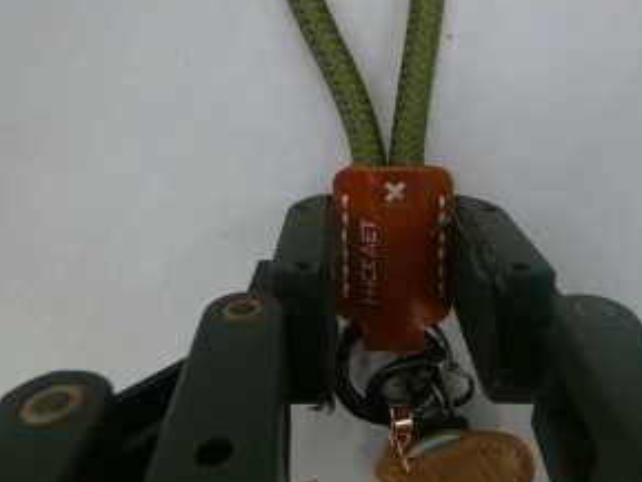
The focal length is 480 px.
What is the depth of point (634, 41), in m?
0.105
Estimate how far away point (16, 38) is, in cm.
10.3
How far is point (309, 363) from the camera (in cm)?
7.8
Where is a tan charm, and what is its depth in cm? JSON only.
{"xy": [458, 472], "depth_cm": 11.2}
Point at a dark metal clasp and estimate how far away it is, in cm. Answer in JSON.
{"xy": [396, 372], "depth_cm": 9.6}
